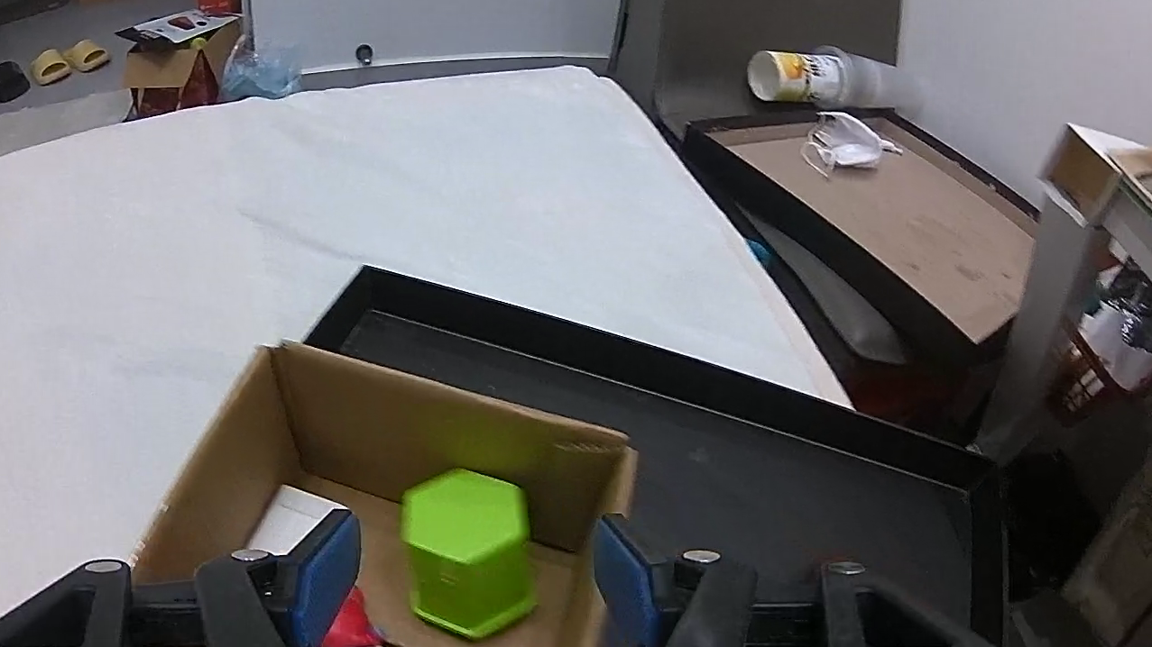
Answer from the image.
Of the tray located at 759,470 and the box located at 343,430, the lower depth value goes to the box.
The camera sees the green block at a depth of 0.264 metres.
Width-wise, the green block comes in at 0.047 metres.
